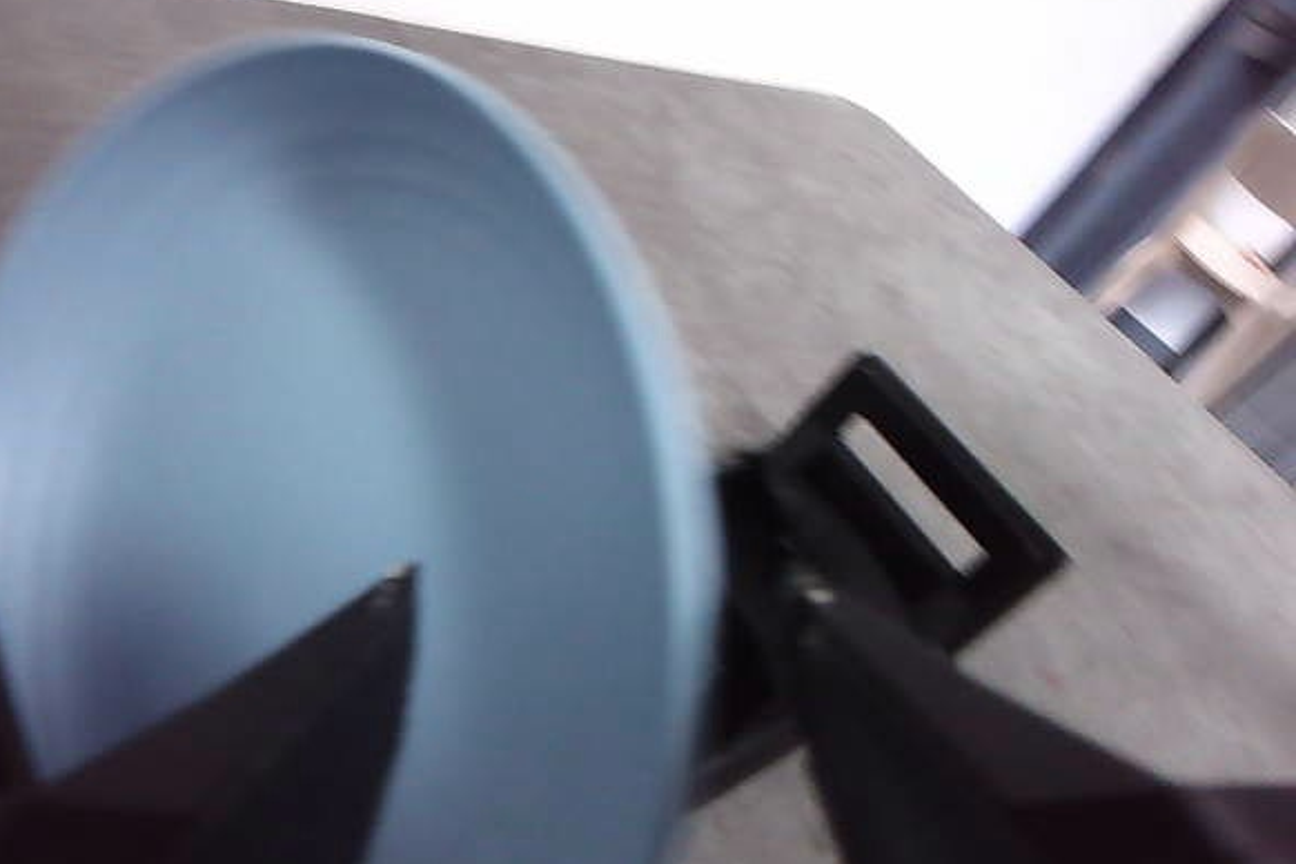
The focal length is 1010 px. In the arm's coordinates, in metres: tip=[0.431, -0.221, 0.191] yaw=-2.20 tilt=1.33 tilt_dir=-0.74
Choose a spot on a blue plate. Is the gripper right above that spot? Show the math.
Blue plate: at (275, 464)
Spot straight below the gripper: (454, 825)
Offset right in the picture ≈ -0.047 m
Offset up in the picture ≈ 0.072 m
Picture right, in the arm's axes = (cos(yaw), sin(yaw)) = (cos(-2.20), sin(-2.20)) = (-0.589, -0.808)
Picture up, in the arm's axes = (-sin(yaw), cos(yaw)) = (0.808, -0.589)
Move = offset right * picture right + offset up * picture up = -0.047 * (-0.589, -0.808) + 0.072 * (0.808, -0.589) = (0.086, -0.004) m
Target = tip + move = (0.431, -0.221) + (0.086, -0.004) = (0.517, -0.225) m
Length of the move = sqrt(0.086^2 + (-0.004)^2) = 0.086 m
Lined up (within 0.02 m)? 0.086 >= 0.02, so no
